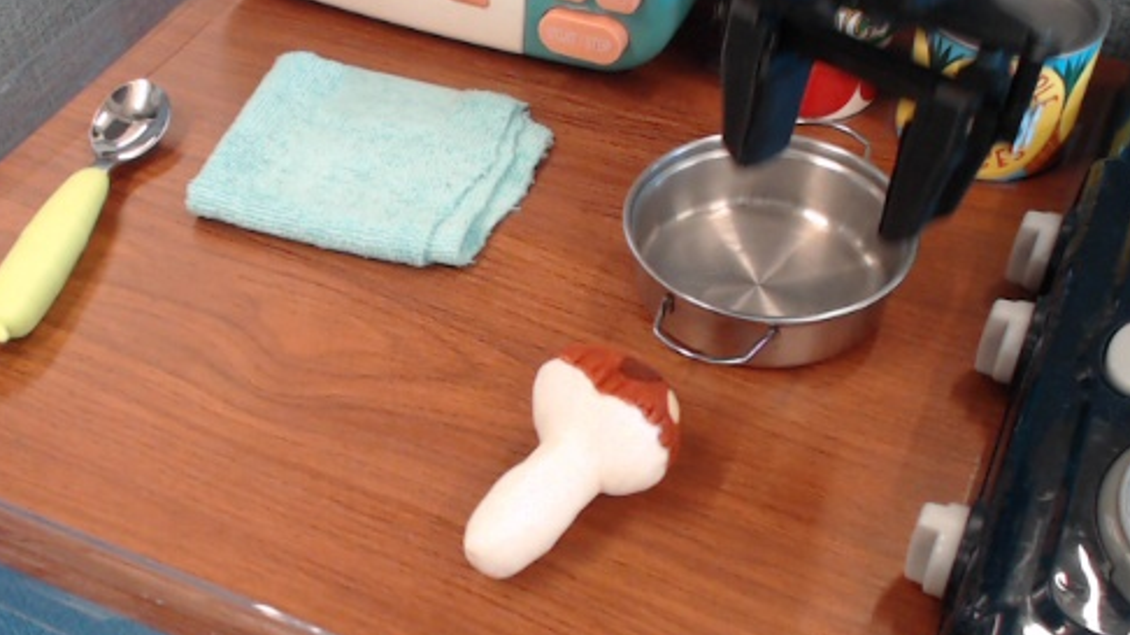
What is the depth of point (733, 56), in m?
0.424
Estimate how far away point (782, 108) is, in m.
0.440
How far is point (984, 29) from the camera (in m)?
0.375
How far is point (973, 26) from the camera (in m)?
0.376
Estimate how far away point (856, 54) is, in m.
0.404
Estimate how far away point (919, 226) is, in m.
0.405
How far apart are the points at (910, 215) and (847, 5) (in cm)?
6.2
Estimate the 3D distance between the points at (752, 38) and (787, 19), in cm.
1.1
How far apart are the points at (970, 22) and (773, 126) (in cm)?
7.7
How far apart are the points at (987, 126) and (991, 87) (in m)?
0.011
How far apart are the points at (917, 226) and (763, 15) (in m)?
0.076
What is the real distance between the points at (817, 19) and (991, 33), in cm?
5.8
